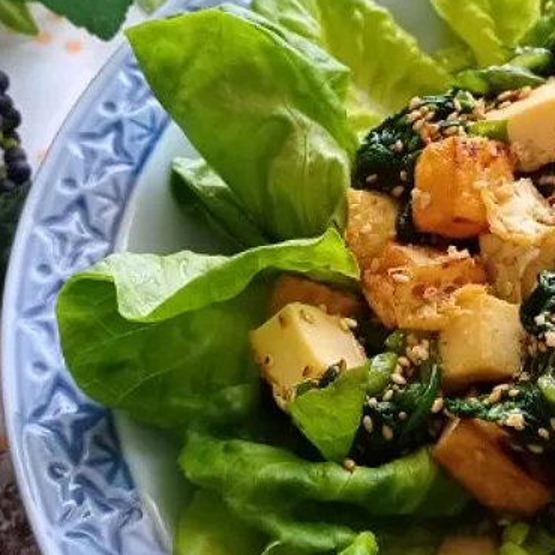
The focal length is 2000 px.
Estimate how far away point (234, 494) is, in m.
0.50
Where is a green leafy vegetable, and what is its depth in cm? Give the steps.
Location: (177, 326)
Edges: (69, 368), (351, 257)
Size in pixels = sqrt((351 - 69)^2 + (368 - 257)^2) = 303 px
Physical size: about 7.7 cm
Depth = focal length * physical size / size in pixels = 2000 * 7.7 / 303 = 50.8 cm
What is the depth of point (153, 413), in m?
0.51
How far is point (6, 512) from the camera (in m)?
0.51
